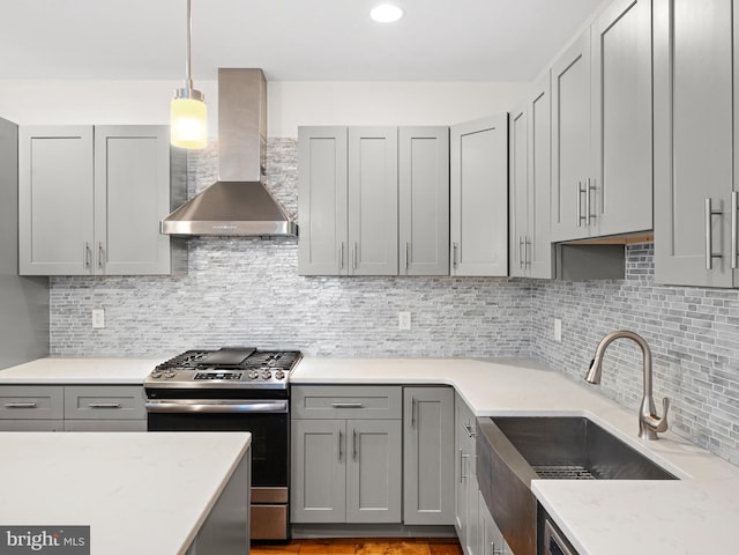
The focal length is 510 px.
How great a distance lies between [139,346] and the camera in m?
3.31

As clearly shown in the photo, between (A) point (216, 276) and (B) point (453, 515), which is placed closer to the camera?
(B) point (453, 515)

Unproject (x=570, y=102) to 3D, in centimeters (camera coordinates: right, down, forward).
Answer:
(75, -65, 188)

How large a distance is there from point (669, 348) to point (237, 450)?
1560 millimetres

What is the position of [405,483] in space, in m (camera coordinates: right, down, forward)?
(0.20, 1.12, 2.75)

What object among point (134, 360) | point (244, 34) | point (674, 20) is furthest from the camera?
point (134, 360)

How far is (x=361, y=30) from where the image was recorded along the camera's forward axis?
2.53 metres

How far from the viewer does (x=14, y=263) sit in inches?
117

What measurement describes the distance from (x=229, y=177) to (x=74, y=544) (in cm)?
232

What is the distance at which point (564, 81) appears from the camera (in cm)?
195

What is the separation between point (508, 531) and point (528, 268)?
1268 mm

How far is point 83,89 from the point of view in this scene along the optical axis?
3.26 meters

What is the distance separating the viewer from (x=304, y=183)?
301cm

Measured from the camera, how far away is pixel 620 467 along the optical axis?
177cm

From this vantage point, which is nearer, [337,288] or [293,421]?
[293,421]

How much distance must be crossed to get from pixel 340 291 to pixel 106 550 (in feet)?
7.92

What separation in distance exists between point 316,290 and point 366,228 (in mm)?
583

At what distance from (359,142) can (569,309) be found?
152 cm

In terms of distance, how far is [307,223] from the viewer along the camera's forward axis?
2.99m

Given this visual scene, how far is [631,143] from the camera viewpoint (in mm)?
1440

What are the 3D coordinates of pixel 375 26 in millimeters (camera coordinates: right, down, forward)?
(31, -1234, 2486)

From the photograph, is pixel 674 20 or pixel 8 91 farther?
pixel 8 91

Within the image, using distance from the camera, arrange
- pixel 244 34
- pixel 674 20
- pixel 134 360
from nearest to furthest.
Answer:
pixel 674 20, pixel 244 34, pixel 134 360
